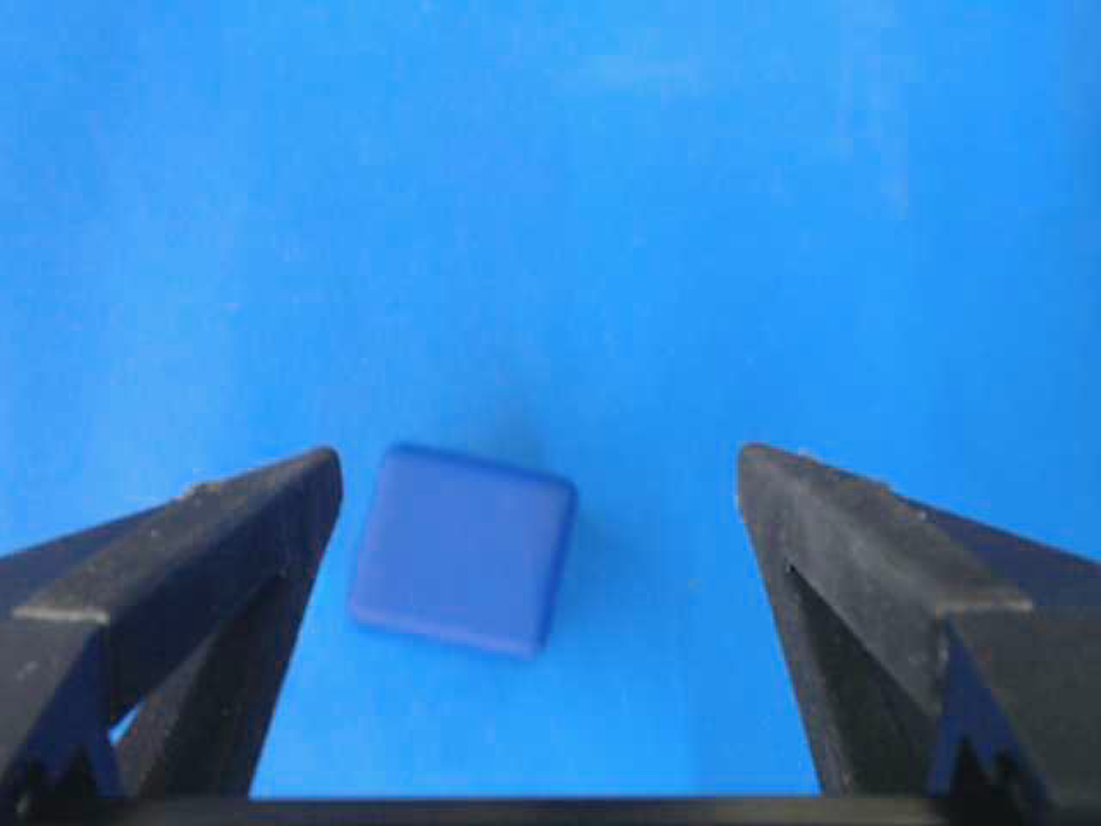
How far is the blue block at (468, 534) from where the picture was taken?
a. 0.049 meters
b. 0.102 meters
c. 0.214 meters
c

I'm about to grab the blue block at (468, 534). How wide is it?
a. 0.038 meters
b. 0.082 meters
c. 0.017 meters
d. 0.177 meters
a

